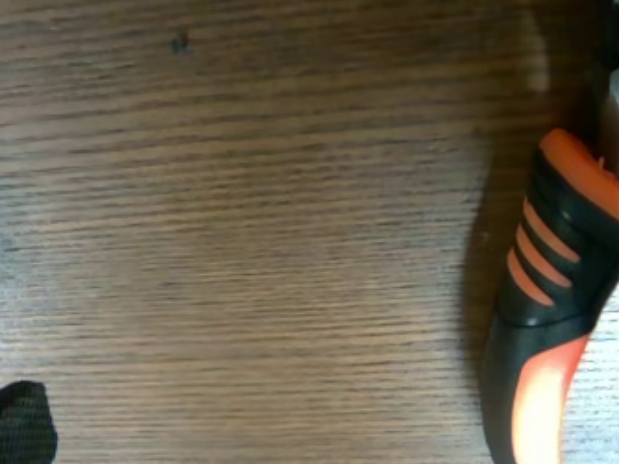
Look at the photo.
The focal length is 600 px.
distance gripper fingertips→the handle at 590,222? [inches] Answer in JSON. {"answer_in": 1.9}
